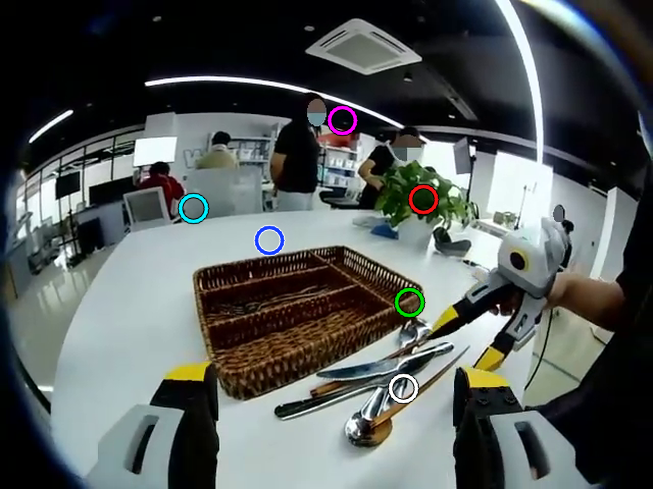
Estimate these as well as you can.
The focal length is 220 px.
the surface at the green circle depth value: 328 mm
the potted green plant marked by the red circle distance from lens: 672 mm
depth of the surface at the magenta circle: 4405 mm
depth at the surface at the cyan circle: 950 mm
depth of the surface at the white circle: 221 mm
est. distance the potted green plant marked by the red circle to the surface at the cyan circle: 1117 mm
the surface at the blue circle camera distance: 667 mm
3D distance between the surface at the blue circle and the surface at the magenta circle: 5054 mm
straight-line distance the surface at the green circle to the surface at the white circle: 144 mm
